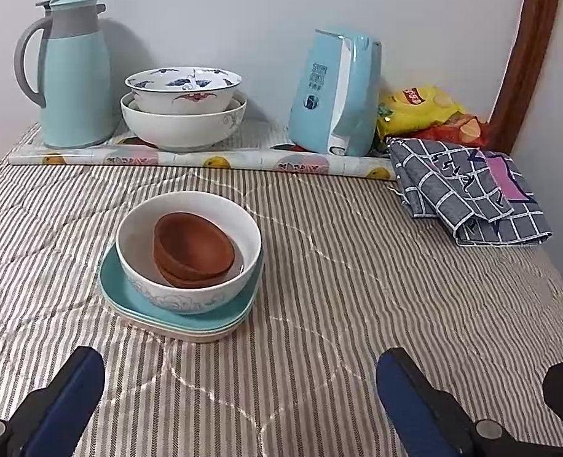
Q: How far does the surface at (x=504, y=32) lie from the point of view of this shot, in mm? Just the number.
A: 635
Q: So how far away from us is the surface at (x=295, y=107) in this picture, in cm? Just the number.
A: 59.8
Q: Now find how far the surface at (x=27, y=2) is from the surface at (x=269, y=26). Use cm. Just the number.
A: 44.4
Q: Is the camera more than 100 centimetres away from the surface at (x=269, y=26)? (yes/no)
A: no
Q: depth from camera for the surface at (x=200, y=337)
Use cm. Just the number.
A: 30.1
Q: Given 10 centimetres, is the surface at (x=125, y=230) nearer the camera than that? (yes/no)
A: no
